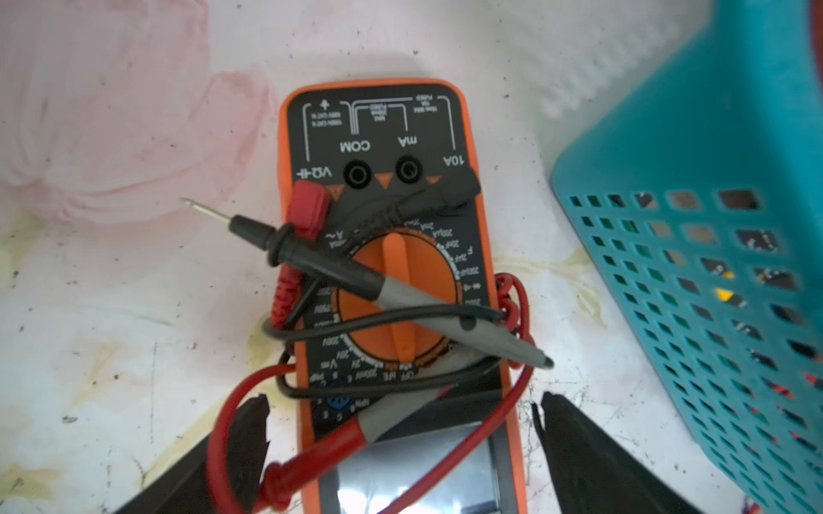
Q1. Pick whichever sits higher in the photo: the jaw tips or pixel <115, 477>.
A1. In the photo, the jaw tips appear higher than pixel <115, 477>.

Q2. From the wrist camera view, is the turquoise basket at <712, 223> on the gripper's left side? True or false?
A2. false

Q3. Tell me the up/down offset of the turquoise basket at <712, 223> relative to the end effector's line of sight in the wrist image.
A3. Approximately 0.059m up.

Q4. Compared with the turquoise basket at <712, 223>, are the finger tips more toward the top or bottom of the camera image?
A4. The finger tips are closer to the bottom edge than the turquoise basket at <712, 223>.

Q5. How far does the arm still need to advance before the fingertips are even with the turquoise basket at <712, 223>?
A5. The turquoise basket at <712, 223>: 0.009m.

